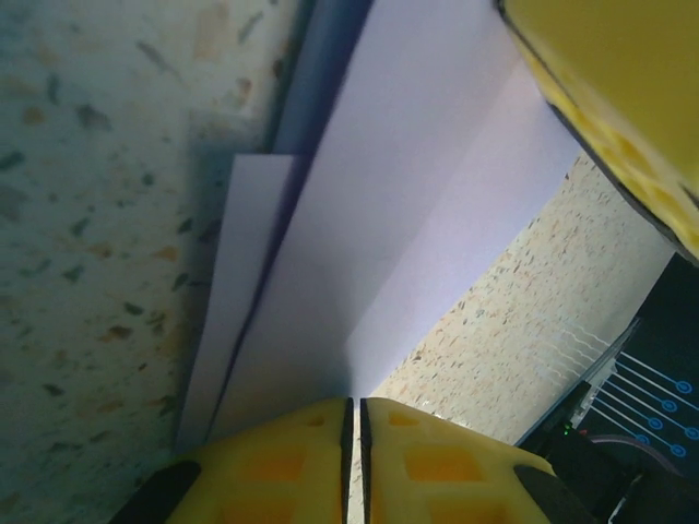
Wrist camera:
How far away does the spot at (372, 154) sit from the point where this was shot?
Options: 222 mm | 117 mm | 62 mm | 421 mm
62 mm

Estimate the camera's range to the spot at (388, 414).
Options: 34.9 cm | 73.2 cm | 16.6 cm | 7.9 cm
7.9 cm

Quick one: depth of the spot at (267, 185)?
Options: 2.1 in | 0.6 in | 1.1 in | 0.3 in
2.1 in

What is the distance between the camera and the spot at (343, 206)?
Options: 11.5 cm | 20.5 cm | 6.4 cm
6.4 cm

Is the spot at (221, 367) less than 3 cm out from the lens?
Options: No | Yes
No

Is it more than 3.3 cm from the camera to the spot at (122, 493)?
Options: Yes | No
Yes

